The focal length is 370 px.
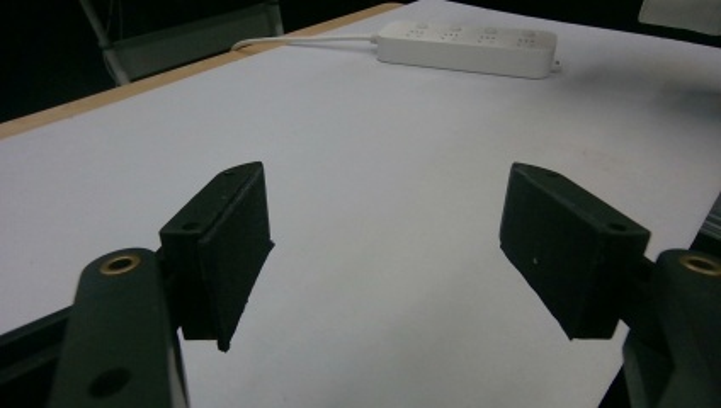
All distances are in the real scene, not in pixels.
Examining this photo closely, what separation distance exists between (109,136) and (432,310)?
34.9 centimetres

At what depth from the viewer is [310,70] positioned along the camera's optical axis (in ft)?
1.498

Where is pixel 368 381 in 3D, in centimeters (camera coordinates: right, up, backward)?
(0.3, -8.3, -17.3)

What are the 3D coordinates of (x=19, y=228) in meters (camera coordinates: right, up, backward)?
(-0.247, -0.018, -0.266)

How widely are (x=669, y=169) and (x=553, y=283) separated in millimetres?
271

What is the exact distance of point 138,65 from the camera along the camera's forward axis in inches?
61.67

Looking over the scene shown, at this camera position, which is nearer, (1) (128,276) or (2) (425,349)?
(1) (128,276)

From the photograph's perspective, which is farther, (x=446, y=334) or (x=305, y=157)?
(x=305, y=157)

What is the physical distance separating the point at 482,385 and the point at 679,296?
0.413 feet

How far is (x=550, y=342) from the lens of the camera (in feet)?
0.600

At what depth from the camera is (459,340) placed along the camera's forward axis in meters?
0.186

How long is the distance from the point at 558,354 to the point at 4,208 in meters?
0.393

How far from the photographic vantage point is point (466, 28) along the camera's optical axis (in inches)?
17.78

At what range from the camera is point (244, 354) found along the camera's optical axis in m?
0.186

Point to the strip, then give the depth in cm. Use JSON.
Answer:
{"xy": [468, 48], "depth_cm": 41.2}

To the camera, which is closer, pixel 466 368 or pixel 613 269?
pixel 613 269

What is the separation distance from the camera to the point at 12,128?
387 mm

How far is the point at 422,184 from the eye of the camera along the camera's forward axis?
0.923 ft
